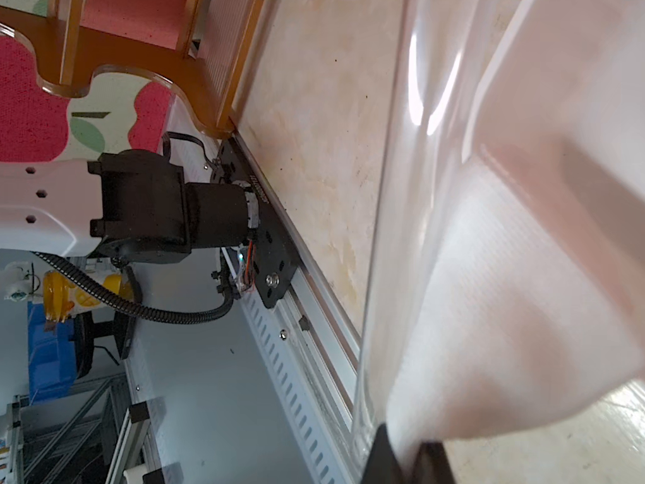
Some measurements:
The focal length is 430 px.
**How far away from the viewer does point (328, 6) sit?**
362 millimeters

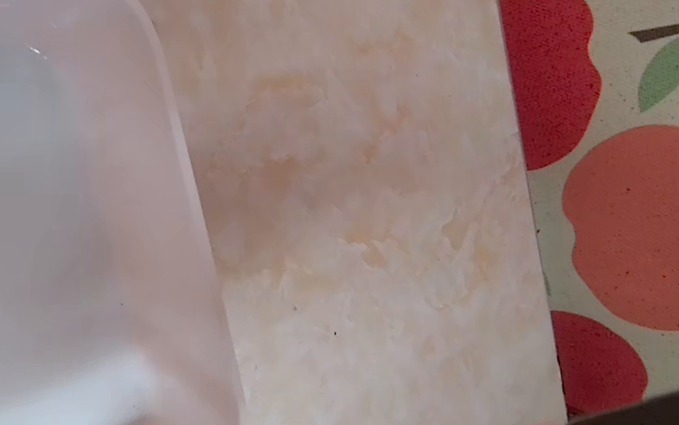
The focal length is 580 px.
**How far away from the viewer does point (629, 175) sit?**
676 millimeters

